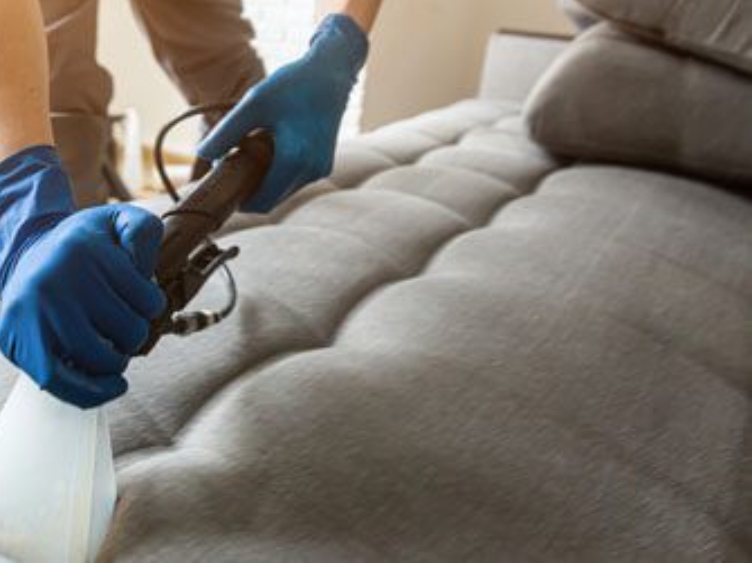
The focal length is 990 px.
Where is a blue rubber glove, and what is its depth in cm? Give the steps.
Pixel: (68, 279)
Endpoints: (25, 149), (108, 400)
Span in the image = sqrt((108 - 25)^2 + (400 - 149)^2) = 264 px
Real span: about 18.0 cm
Depth = focal length * real span / span in the image = 990 * 18.0 / 264 = 67.5 cm
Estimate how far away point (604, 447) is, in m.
0.757
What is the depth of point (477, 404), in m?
0.780
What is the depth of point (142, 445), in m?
0.744
